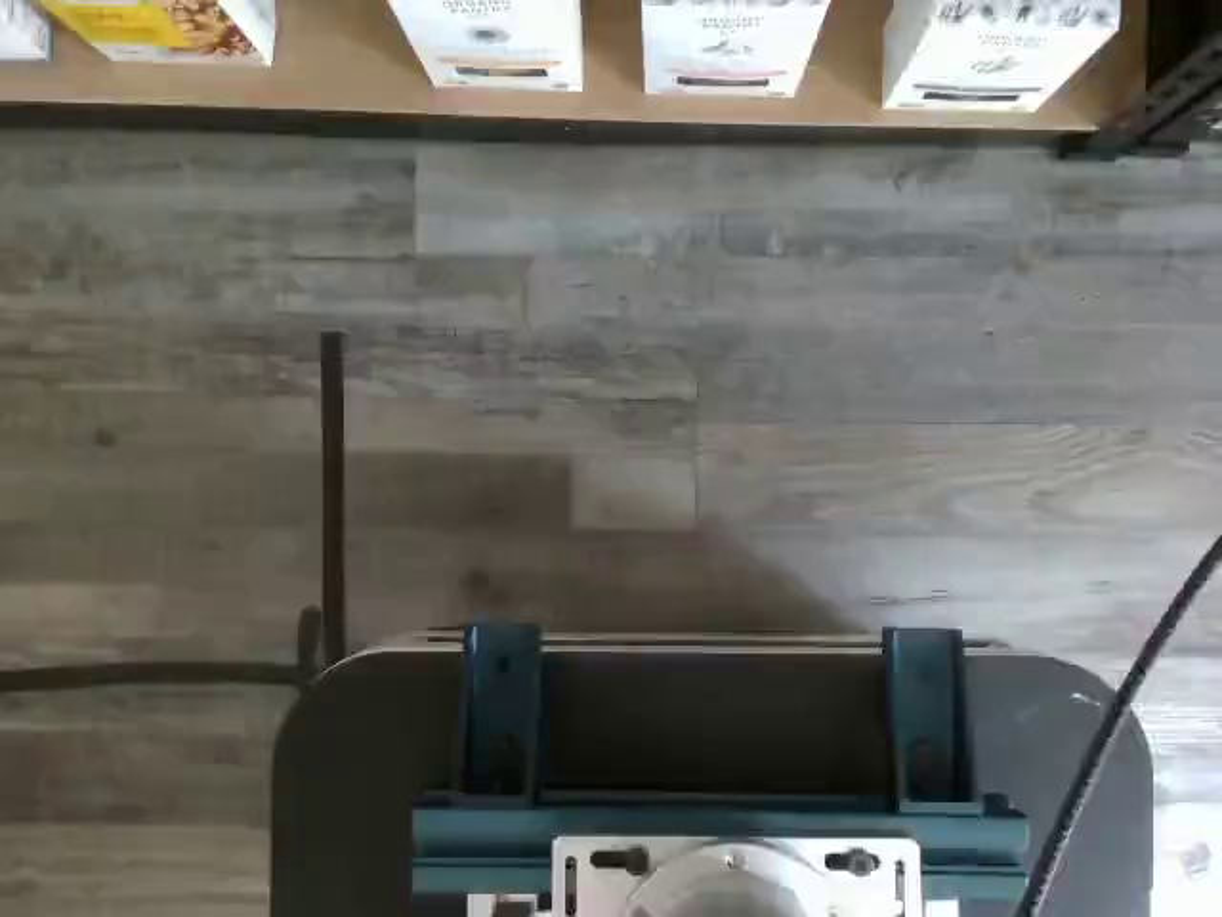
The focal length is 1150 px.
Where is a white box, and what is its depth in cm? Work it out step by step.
Pixel: (999, 56)
Opposite edges: (884, 56), (1091, 56)
Apparent size = 1091 - 884 = 207 px
Real size: about 15.2 cm
Depth = focal length * real size / apparent size = 1150 * 15.2 / 207 = 84.4 cm
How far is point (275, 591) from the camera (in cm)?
101.1
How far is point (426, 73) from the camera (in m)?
0.93
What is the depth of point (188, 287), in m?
1.01
